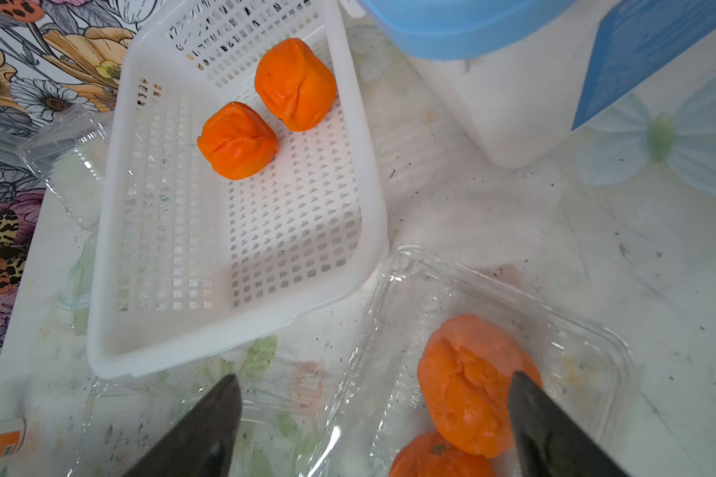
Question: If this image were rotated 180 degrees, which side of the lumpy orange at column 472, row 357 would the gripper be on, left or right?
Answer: Right

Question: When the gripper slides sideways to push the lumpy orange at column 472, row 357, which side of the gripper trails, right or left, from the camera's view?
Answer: Left

